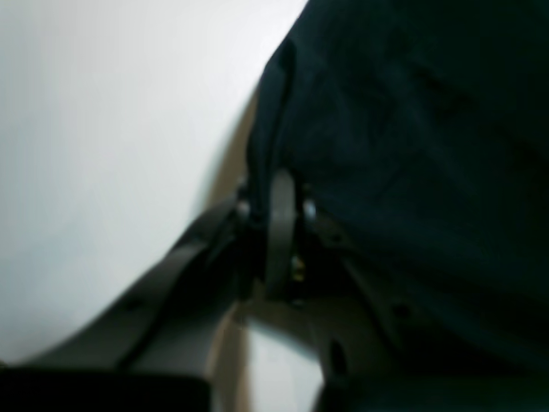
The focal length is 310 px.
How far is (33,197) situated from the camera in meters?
0.142

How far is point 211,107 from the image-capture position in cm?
15.6

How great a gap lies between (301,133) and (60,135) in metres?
0.115

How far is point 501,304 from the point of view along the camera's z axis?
161mm

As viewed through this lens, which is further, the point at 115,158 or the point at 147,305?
the point at 115,158

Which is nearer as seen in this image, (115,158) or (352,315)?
(352,315)

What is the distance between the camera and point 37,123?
142 mm

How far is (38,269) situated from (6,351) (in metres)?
0.041

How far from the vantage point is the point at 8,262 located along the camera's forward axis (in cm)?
14.1

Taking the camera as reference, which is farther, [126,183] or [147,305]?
[126,183]

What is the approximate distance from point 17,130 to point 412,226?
197 millimetres

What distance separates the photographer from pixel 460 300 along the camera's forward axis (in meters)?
0.160

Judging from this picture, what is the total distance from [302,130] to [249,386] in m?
0.132

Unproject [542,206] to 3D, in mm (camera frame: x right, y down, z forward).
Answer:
(149, 0, 175)

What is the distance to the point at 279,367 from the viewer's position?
0.524ft

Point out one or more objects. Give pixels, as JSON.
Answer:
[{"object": "T-shirt", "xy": [437, 142]}]

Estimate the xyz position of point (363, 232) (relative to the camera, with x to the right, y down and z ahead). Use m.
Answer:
(0.044, 0.013, 0.155)

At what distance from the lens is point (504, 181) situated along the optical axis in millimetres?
175
